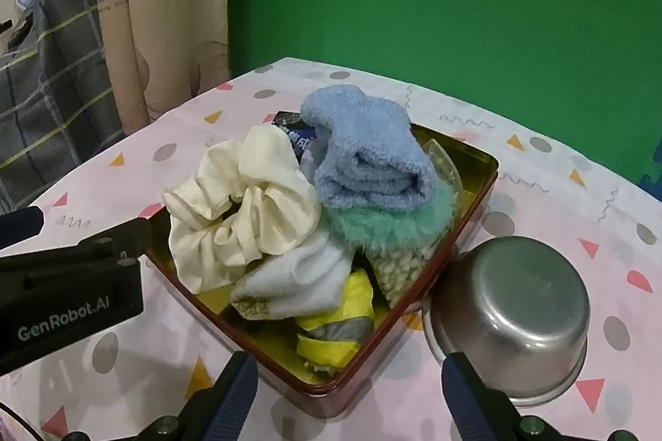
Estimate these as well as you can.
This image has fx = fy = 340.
The steel bowl near <516, 308> is where the red tin near <356, 378> has to end up. Which way does it move, left or right?

right

Is the white sock narrow enough for a parallel gripper with a 7cm stroke?

yes

Versus the cream scrunchie near <243, 212>, is the steel bowl near <516, 308> further right or further left in the image?

right

Seen from the wrist camera, is moving the folded blue fuzzy cloth near <365, 162> toward the steel bowl near <516, 308> a move to the right or to the left?

right

